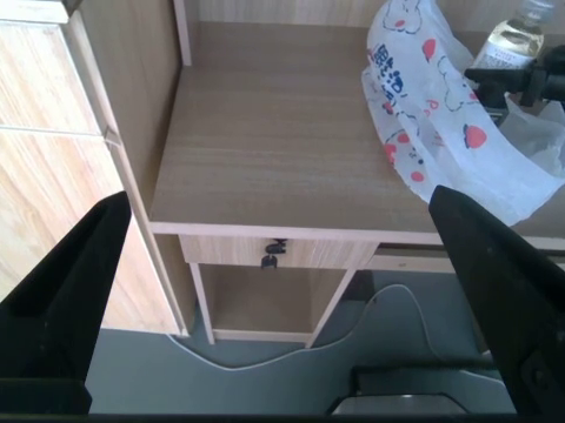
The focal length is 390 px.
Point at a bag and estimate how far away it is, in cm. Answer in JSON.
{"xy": [447, 147], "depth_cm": 48.1}
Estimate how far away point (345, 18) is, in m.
0.745
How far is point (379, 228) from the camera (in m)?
0.500
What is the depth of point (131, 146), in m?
0.501
